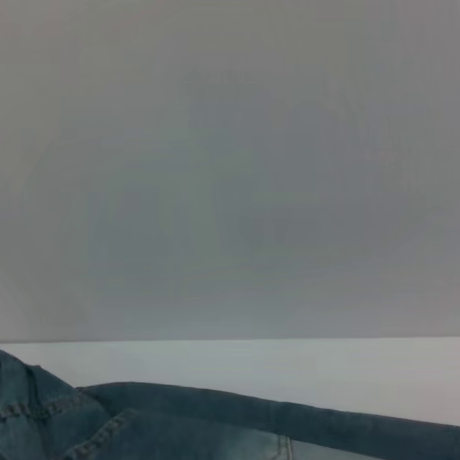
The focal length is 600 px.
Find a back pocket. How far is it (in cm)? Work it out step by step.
Position in the image: (140, 445)
Opposite edges: (77, 445), (290, 445)
Size in the image = 290 - 77 = 213 px
Physical size ≈ 13.8 cm
Depth = focal length × physical size / size in the image = 600 × 13.8 / 213 = 38.9 cm
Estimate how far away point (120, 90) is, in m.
0.407
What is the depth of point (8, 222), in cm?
53.3
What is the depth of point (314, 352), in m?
0.458
